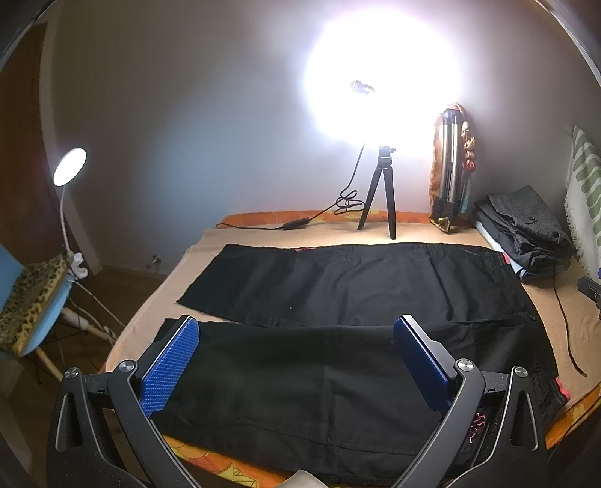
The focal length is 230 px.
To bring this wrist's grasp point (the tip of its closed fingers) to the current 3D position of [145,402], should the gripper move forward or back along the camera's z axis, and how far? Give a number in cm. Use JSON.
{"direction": "back", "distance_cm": 7.7}

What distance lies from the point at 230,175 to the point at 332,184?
0.996 ft

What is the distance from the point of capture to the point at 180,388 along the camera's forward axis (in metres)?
0.237

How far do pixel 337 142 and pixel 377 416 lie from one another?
569 millimetres

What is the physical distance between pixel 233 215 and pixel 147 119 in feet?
1.591

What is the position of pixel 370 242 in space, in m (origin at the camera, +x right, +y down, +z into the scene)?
(0.163, -0.016, 0.485)

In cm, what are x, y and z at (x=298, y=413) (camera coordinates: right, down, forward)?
(0.3, 18.1, 20.7)

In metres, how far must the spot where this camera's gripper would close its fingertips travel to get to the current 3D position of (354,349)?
0.173

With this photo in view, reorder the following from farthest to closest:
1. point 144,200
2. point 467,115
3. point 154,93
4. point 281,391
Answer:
point 144,200 → point 154,93 → point 467,115 → point 281,391

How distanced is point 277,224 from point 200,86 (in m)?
0.478

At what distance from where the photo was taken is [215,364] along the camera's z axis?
0.880 ft

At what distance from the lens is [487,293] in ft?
0.977

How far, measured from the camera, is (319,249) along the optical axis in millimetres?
481

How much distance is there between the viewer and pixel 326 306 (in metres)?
0.347

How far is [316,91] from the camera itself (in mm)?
467

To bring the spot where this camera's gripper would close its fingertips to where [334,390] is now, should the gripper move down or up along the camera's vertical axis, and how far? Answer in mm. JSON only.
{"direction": "down", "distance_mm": 127}

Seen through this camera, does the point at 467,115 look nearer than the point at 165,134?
Yes

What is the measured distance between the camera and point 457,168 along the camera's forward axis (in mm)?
420

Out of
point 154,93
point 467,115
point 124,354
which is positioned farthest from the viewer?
point 154,93

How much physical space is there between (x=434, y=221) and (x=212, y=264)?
55.2cm

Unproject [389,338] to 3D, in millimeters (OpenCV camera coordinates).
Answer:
(116, 111, 255)

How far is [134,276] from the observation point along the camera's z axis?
3.541ft

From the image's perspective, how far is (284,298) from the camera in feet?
1.227

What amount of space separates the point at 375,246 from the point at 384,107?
1.080ft

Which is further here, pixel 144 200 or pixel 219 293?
pixel 144 200

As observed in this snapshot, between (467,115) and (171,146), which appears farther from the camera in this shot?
(171,146)

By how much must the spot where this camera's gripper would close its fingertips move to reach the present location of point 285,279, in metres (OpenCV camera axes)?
(-0.020, 0.019, 0.284)
